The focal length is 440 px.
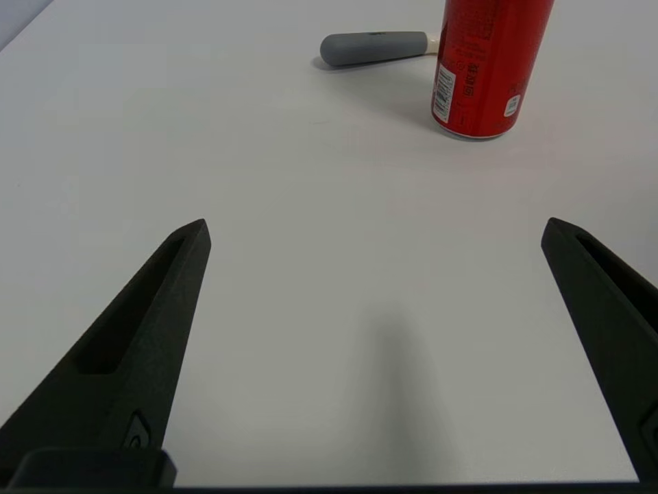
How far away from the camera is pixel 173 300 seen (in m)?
0.10

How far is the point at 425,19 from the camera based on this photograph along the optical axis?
41.4 cm

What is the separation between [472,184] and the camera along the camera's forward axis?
0.25 metres

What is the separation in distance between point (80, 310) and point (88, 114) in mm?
176

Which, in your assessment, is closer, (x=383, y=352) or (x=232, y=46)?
(x=383, y=352)

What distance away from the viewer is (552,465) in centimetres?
15.0

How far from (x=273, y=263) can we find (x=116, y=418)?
0.15 meters

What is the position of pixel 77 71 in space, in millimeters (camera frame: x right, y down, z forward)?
(-203, -142, 365)

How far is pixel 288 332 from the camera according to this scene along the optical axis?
19.2 centimetres

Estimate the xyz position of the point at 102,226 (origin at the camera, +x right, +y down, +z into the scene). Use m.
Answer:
(-0.121, -0.011, 0.241)

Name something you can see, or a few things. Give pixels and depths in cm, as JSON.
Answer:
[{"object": "grey handle", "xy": [373, 48], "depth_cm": 33.6}]

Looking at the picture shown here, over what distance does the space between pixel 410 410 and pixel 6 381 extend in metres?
0.16

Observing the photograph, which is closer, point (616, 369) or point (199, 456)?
point (616, 369)

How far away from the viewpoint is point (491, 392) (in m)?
0.17

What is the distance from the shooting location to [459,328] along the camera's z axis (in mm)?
190

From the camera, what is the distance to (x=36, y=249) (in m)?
0.23

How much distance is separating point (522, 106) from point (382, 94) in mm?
100

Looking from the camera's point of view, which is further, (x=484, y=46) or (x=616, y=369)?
(x=484, y=46)
